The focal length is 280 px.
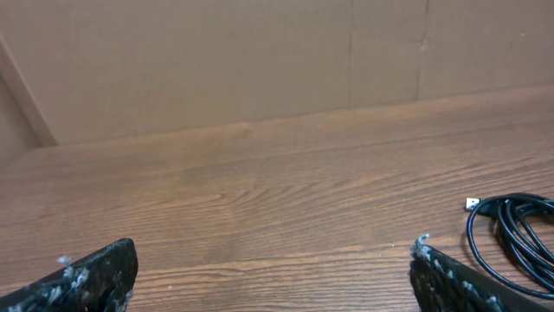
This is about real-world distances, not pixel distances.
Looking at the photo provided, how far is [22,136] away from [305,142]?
2.079 ft

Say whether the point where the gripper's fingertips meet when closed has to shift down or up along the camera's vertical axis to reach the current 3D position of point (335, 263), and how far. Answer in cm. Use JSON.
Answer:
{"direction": "down", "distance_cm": 7.5}

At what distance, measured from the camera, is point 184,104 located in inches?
23.91

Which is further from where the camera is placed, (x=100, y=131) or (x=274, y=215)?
(x=100, y=131)

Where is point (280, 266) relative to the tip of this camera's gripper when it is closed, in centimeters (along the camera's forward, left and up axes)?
(19.5, -0.4, -8.0)

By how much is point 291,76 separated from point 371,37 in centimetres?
17.5

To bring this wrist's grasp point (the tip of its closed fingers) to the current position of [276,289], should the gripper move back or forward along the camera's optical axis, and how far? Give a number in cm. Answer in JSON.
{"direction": "forward", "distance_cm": 17.3}

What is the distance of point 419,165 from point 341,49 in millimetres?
286

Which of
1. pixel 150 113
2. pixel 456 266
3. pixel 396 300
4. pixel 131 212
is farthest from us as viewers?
pixel 150 113

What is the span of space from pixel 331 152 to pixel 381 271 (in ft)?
0.76

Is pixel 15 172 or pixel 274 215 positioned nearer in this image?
pixel 274 215

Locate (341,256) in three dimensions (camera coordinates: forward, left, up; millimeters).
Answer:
(292, -66, -103)

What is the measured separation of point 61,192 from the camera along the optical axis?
46.8 cm

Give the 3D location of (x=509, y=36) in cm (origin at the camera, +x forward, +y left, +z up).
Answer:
(56.0, -46.6, 24.1)

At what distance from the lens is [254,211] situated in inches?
14.50

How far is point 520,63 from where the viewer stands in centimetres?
58.6

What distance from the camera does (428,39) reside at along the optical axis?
0.56 m

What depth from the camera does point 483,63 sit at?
0.58 metres

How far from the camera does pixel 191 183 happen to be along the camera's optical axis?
0.44 meters

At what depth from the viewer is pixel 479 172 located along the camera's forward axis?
1.236 feet

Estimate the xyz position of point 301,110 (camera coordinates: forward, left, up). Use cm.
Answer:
(62.3, -5.2, 10.2)

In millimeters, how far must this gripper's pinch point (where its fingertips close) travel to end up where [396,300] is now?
205

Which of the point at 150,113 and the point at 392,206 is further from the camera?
the point at 150,113

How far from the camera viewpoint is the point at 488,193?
0.34 m

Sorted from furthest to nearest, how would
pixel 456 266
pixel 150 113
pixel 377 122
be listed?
pixel 150 113
pixel 377 122
pixel 456 266

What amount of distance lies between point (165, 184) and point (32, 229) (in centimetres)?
18.6

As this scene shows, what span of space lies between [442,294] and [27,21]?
74.1cm
